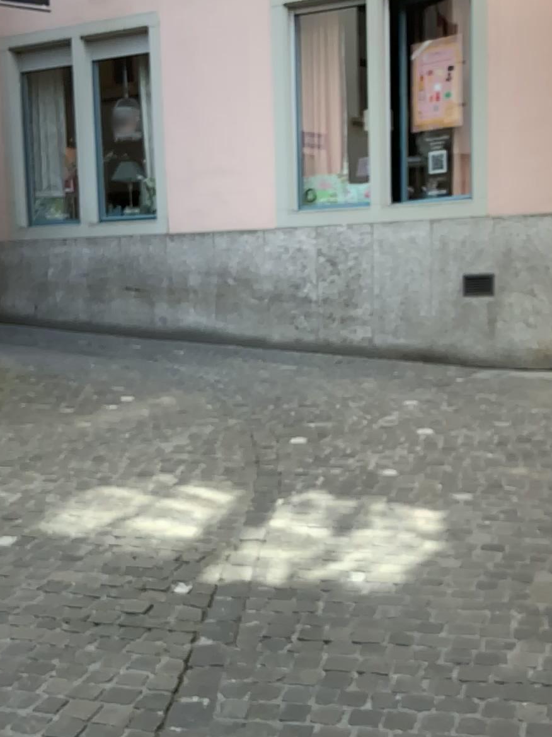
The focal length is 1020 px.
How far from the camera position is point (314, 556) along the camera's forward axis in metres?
4.03

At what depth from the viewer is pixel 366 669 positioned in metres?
3.02

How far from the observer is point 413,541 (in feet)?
13.5

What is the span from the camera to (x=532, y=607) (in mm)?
3376

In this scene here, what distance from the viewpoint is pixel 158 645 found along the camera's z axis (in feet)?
10.7

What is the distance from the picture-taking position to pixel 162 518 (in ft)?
15.0

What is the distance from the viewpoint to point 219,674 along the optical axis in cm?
305

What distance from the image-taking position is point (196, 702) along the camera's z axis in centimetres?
288
